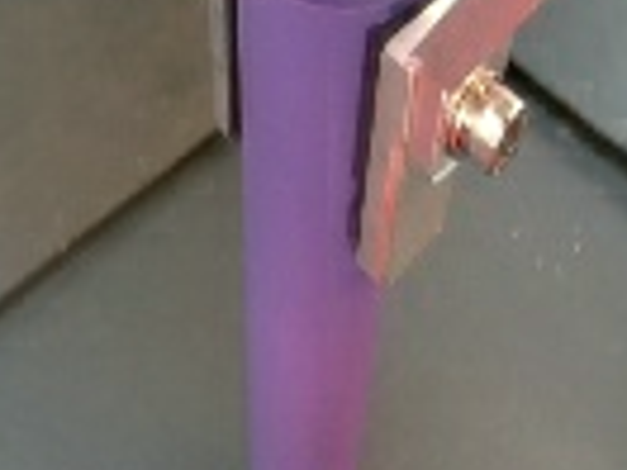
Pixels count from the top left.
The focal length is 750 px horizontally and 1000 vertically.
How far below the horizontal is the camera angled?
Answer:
~47 degrees
